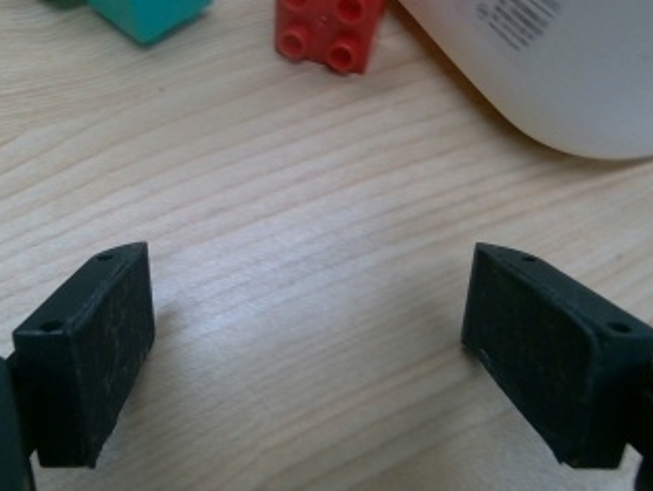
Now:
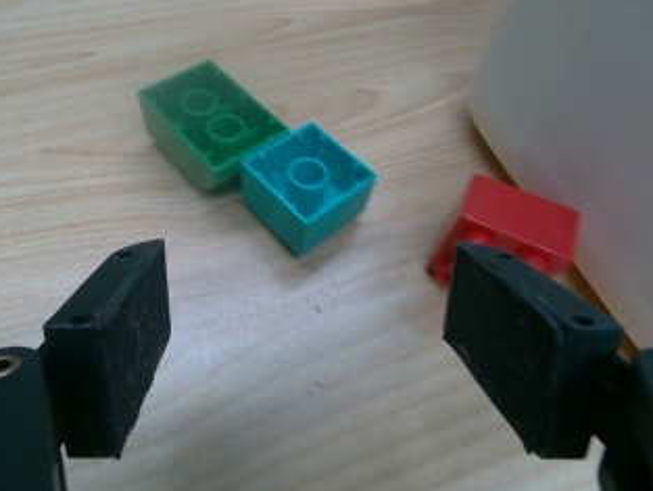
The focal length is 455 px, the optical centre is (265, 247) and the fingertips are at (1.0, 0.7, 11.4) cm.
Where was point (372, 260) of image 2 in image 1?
[221, 47]
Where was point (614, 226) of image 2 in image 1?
out of view
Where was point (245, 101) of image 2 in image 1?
out of view
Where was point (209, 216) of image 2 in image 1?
[59, 26]
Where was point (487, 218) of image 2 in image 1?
out of view
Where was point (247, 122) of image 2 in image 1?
out of view
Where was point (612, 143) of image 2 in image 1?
out of view
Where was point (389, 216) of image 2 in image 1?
[242, 13]
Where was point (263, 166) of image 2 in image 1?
out of view
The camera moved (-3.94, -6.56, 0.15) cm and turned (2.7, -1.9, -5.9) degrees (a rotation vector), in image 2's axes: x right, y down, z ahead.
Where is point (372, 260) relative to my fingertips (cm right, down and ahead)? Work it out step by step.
Same point in image 1: (221, 47)
Lens distortion: small
Corrected for the turn = (221, 47) rotated by (-2.7, 1.9, 5.9) degrees = (256, 70)
Shift in y = 70 − 260 = -190 px
Pixels from centre = 70 − 247 = -177 px
Depth = (focal length × move down − pixels from centre × move ahead) ÷ shift = (455 × (-6.56) − (-177) × 0.15) ÷ (-190) = (-2984.8 − (-26.55)) ÷ (-190) = -2958.25 ÷ (-190) = 15.6 cm
Right of the camera = (x − centre x) × depth ÷ focal length = (372 − 265) × 15.6 ÷ 455 = 3.7 cm
Down from the camera = (y − centre y) × depth ÷ focal length = (260 − 247) × 15.6 ÷ 455 = 0.4 cm
From the fingertips = (right, down, depth) − fingertips = (3.7, 0.4, 15.6) − (1.0, 0.7, 11.4) = (2.7, -0.3, 4.2) cm
Would the fingertips close on that exact spot? no
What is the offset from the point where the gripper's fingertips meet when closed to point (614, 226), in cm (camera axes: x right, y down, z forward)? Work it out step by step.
Same point in image 1: out of view, so can't triangulate
Estimated depth ≈ 12.6 cm
Right of the camera = (x − centre x) × depth ÷ focal length = (614 − 265) × 12.6 ÷ 455 = 9.7 cm
Down from the camera = (y − centre y) × depth ÷ focal length = (226 − 247) × 12.6 ÷ 455 = -0.6 cm
From the fingertips = (right, down, depth) − fingertips = (9.7, -0.6, 12.6) − (1.0, 0.7, 11.4) = (8.7, -1.3, 1.2) cm
Would the fingertips close on that exact spot? no
